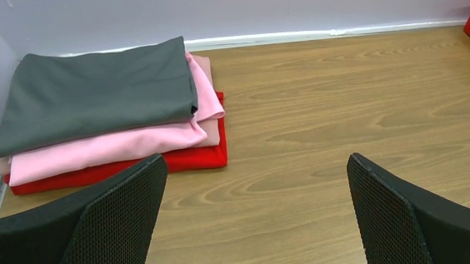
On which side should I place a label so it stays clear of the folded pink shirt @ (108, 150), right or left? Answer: Right.
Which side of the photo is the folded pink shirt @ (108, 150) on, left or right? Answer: Left.
